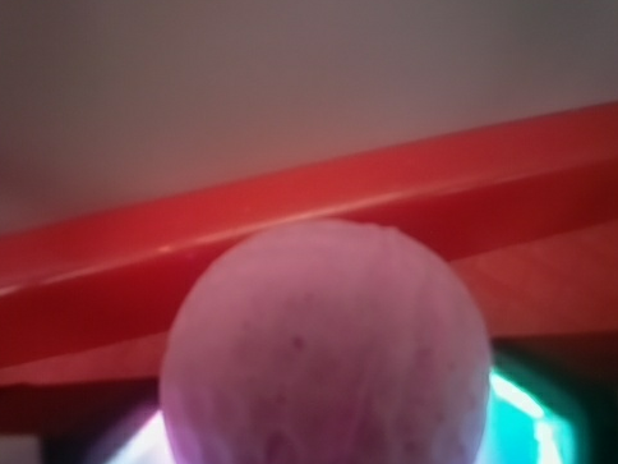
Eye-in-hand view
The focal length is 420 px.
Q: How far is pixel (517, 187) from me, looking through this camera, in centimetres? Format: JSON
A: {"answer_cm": 7.7}
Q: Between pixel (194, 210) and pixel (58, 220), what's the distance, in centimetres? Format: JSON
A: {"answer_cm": 2.6}
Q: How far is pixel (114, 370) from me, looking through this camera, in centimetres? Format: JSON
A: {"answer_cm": 8.2}
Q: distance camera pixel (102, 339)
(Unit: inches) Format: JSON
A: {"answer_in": 3.2}
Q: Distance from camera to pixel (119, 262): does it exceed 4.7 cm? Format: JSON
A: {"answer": true}
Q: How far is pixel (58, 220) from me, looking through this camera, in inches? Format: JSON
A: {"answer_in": 3.1}
